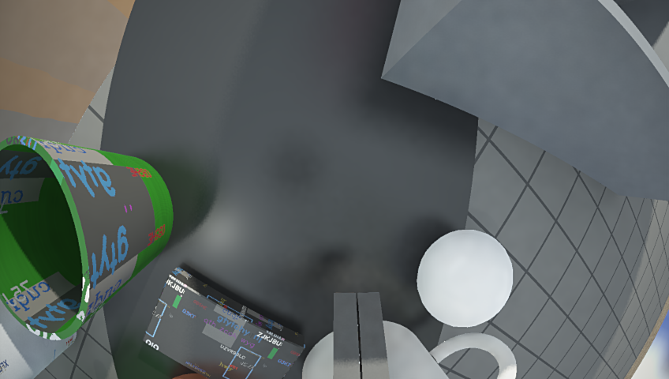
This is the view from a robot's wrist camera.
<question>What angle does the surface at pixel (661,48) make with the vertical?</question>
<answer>around 0 deg</answer>
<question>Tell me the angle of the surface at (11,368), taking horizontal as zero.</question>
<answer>around 90 deg</answer>
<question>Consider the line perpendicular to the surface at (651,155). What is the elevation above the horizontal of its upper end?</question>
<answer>around 0 deg</answer>
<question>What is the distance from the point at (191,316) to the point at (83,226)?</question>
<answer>around 100 mm</answer>
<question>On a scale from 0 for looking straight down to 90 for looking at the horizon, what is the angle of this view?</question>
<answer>around 9 deg</answer>
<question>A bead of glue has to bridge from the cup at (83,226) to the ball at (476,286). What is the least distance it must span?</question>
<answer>around 141 mm</answer>
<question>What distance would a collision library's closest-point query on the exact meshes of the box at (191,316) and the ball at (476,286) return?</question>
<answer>around 74 mm</answer>
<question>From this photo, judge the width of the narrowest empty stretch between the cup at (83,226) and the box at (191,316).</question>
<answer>around 13 mm</answer>
